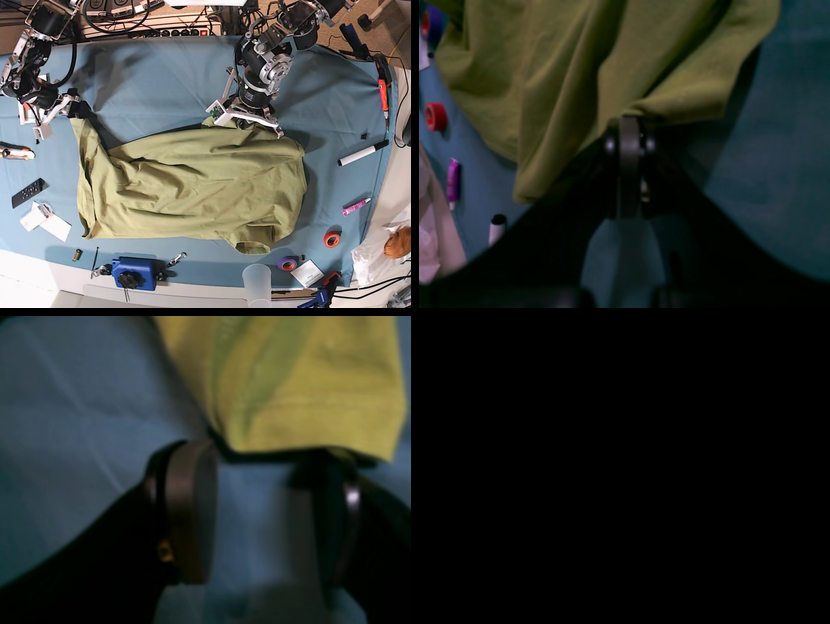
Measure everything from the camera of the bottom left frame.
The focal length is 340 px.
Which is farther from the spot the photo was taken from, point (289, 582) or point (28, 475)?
Point (28, 475) is farther.
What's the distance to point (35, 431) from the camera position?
Point (35, 431) sits about 19 cm away.
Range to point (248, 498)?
Close to 12 cm.
